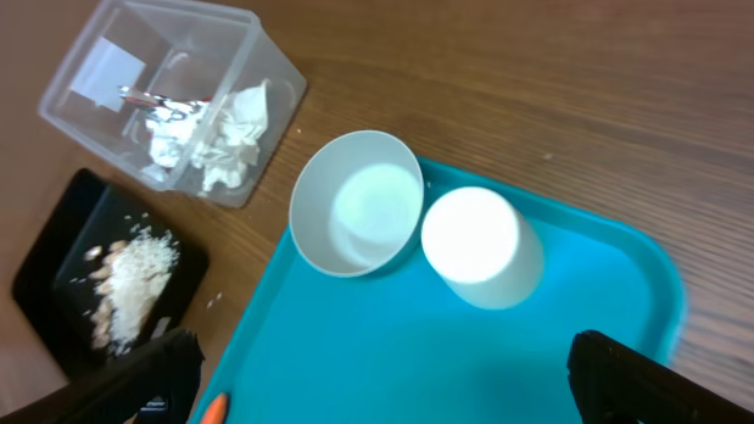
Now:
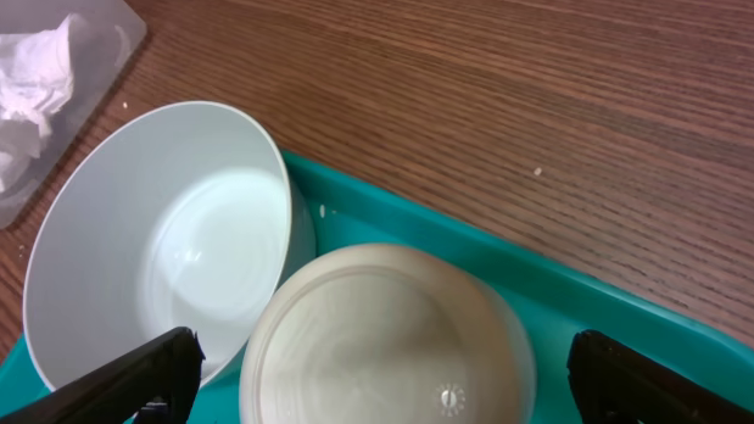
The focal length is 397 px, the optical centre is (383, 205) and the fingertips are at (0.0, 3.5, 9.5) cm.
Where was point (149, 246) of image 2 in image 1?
[333, 209]
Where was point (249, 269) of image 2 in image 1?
[393, 217]
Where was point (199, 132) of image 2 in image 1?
[361, 145]
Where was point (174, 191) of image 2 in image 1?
[345, 178]
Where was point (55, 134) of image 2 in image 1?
[261, 151]
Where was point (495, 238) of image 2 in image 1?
[522, 190]
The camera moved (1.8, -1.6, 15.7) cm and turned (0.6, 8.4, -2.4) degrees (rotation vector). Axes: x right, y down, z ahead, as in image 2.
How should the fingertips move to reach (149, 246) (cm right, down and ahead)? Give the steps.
Match in image 1: (333, 209)
Lens distortion: small
With the camera's turn undone = (333, 209) rotated by (-0.6, -8.4, 2.4) degrees = (272, 210)
Shift in x = 272 - 149 = 123 px
Pixels from centre = 272 - 383 = -111 px
Depth = (focal length * move right - pixels from centre * move ahead) / shift = (397 * 1.8 - (-111) * 15.7) / 123 = (714.6 - (-1742.7)) / 123 = 2457.3 / 123 = 20.0 cm
Right of the camera ~ -12.0 cm
Down from the camera ~ 2.1 cm
Offset = (right, down, depth) - fingertips = (-12.0, 2.1, 20.0) - (0.0, 3.5, 9.5) = (-12.0, -1.4, 10.5) cm
Would closing now pinch that exact spot? no
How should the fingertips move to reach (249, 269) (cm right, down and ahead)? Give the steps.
Match in image 1: (393, 217)
Lens distortion: small
With the camera's turn undone = (393, 217) rotated by (-0.6, -8.4, 2.4) degrees = (334, 220)
Shift in x = 334 - 249 = 85 px
Pixels from centre = 334 - 383 = -49 px
Depth = (focal length * move right - pixels from centre * move ahead) / shift = (397 * 1.8 - (-49) * 15.7) / 85 = (714.6 - (-769.3)) / 85 = 1483.9 / 85 = 17.5 cm
Right of the camera = (x - centre x) * depth / focal length = (249 - 383) * 17.5 / 397 = -5.9 cm
Down from the camera = (y - centre y) * depth / focal length = (269 - 205) * 17.5 / 397 = 2.8 cm
Offset = (right, down, depth) - fingertips = (-5.9, 2.8, 17.5) - (0.0, 3.5, 9.5) = (-5.9, -0.7, 8.0) cm
Would closing now pinch that exact spot? no
